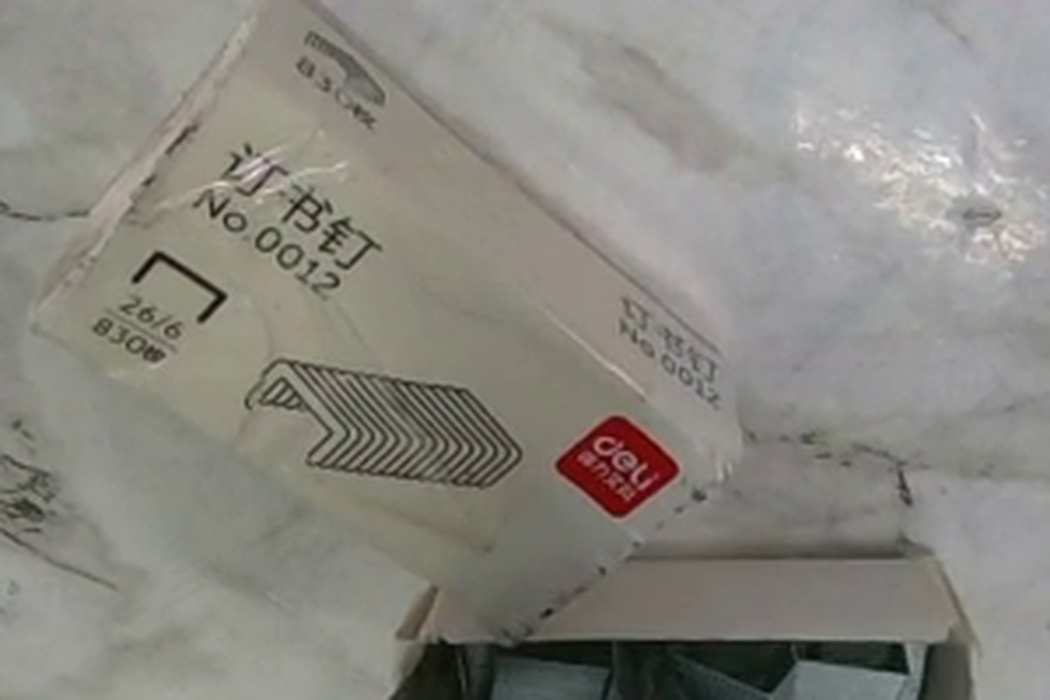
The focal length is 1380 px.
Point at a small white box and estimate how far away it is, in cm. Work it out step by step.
Location: (313, 274)
Opposite edges: (154, 147), (632, 551)
Size in the image = √((632 - 154)² + (551 - 147)²) = 626 px
Physical size ≈ 5.4 cm
Depth = focal length · physical size / size in the image = 1380 · 5.4 / 626 = 11.9 cm
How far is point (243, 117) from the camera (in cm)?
10.2
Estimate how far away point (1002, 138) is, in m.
0.120
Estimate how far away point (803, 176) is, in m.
0.122
